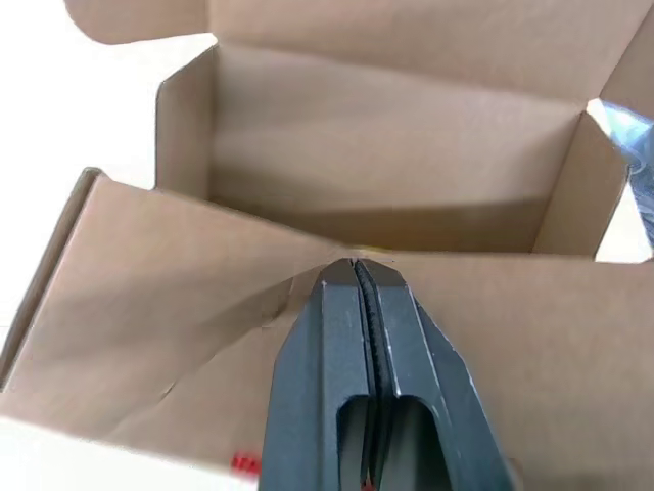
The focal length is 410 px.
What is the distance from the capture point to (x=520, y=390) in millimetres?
89

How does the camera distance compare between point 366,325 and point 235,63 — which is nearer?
point 366,325

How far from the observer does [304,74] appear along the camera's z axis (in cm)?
16.2

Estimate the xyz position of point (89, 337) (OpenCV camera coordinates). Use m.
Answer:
(-0.053, 0.021, 0.090)

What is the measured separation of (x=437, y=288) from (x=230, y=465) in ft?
0.20

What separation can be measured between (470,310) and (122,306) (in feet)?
0.27

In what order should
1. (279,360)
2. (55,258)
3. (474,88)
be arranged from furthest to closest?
(474,88), (55,258), (279,360)

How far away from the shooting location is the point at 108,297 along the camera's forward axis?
9.3cm

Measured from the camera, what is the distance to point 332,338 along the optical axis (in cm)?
6.7

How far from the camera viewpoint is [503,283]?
0.10 meters

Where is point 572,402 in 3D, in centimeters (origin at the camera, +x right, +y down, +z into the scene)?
(5.5, 3.5, 8.9)

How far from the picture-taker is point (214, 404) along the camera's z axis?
88 millimetres

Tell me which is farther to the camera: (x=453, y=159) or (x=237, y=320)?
(x=453, y=159)

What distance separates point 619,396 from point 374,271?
64 millimetres

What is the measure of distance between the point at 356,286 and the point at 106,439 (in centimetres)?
6.4

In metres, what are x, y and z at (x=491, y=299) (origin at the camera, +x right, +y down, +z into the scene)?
(0.041, 0.013, 0.099)

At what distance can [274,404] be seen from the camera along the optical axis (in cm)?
6.1

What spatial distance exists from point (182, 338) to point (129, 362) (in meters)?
0.01

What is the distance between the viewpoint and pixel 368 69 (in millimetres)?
160

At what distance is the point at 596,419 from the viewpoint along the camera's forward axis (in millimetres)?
87

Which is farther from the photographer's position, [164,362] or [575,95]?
[575,95]

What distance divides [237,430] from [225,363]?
1.4 centimetres

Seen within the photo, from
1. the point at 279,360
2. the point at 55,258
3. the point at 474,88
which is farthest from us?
the point at 474,88
